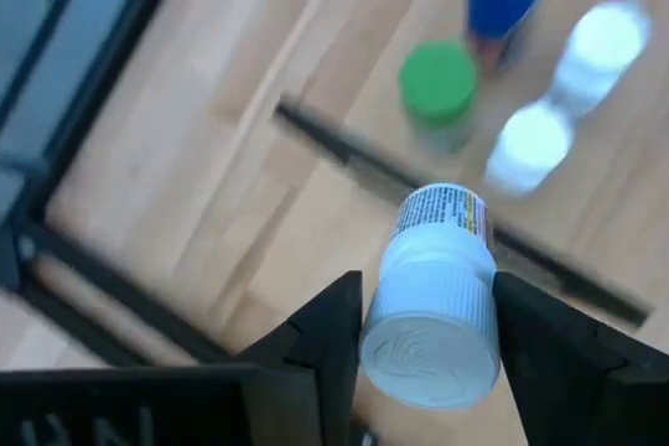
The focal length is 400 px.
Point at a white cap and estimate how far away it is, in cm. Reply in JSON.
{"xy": [535, 136], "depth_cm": 23.5}
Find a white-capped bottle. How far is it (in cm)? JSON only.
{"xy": [607, 41], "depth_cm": 23.1}
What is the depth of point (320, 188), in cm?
38.5
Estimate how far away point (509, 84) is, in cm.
32.3
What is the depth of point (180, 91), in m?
0.408
